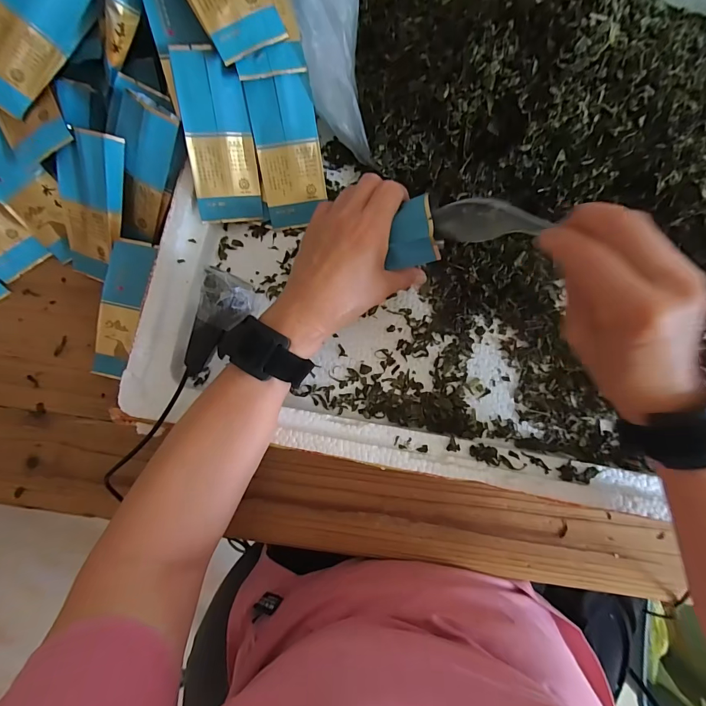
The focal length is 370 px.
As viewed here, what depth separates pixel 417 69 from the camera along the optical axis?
0.961 feet

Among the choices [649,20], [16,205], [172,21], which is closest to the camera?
[649,20]

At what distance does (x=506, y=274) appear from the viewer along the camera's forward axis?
321mm

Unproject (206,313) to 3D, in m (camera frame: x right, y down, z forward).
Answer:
(-0.108, -0.029, 0.273)

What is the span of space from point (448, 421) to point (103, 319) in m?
0.324

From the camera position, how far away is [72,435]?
0.345 meters

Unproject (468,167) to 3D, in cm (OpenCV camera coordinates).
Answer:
(9.8, -15.7, 31.3)

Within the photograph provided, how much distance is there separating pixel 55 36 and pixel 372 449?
417mm

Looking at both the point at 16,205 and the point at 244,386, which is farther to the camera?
the point at 16,205

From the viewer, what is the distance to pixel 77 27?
0.301 meters

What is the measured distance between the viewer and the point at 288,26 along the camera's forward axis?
28.9cm

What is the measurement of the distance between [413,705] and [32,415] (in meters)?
0.381

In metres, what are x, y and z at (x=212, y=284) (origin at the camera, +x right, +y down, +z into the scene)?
(-0.102, -0.050, 0.269)

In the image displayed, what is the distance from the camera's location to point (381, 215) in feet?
0.872

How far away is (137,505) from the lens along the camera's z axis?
246 millimetres

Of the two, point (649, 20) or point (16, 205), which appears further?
point (16, 205)

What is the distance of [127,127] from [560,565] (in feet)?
1.744

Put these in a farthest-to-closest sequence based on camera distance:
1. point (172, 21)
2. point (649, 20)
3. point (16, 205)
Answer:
point (16, 205)
point (172, 21)
point (649, 20)

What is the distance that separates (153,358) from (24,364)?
150mm

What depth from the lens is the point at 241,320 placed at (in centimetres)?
27.5

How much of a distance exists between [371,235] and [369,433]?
0.505 feet

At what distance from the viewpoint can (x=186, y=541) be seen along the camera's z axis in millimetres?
242
